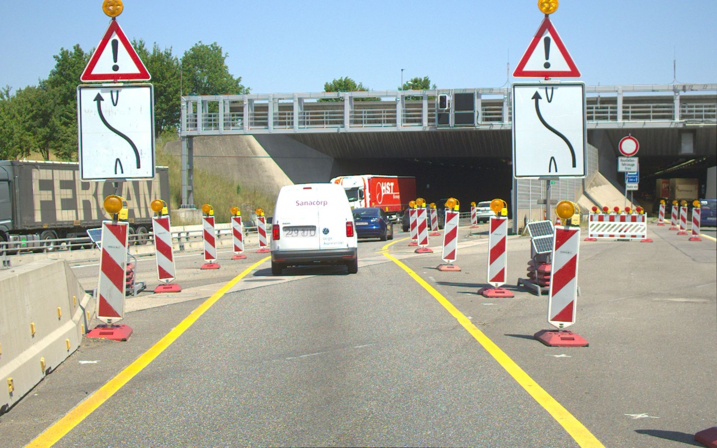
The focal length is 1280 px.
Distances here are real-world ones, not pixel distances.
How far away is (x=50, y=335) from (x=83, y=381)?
492 mm

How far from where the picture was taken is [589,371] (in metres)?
11.9

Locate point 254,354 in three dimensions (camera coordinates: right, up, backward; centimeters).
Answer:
(-104, -137, -1306)

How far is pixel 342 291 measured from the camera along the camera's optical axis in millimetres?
21380

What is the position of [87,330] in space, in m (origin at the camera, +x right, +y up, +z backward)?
(-2.69, -1.11, -12.78)

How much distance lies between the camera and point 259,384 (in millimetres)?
10869

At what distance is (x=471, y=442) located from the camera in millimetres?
8357

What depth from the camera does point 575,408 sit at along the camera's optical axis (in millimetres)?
9696

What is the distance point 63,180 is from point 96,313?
41.8 m

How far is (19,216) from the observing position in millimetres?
51819

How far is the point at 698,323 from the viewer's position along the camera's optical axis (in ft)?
54.2

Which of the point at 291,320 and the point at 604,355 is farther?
the point at 291,320

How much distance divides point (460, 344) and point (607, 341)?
5.73 feet

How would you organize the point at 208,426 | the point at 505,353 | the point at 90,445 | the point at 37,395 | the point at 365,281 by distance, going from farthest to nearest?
the point at 365,281 → the point at 505,353 → the point at 37,395 → the point at 208,426 → the point at 90,445

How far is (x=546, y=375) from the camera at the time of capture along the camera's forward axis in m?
11.5

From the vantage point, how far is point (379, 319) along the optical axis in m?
16.7

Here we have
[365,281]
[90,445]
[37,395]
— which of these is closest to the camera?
[90,445]

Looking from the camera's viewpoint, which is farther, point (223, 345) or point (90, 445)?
point (223, 345)

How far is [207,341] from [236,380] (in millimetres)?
2903

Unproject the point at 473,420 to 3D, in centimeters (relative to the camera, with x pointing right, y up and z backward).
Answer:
(84, -142, -913)

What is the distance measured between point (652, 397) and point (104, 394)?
14.4ft

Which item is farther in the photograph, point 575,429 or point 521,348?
point 521,348

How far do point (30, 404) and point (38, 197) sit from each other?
45.2 metres
